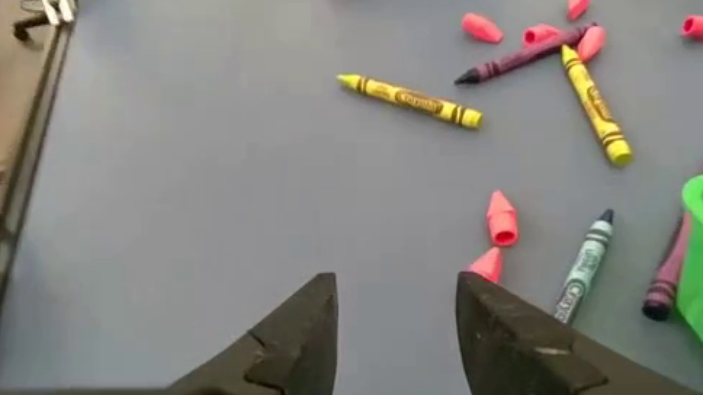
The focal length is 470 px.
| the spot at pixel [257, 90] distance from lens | 0.297 m. |
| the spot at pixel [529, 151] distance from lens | 0.226 m. |
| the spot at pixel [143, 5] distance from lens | 0.412 m. |
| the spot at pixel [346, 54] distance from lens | 0.308 m. |
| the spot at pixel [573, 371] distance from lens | 0.061 m. |
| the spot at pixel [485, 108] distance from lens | 0.252 m. |
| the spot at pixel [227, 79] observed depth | 0.311 m. |
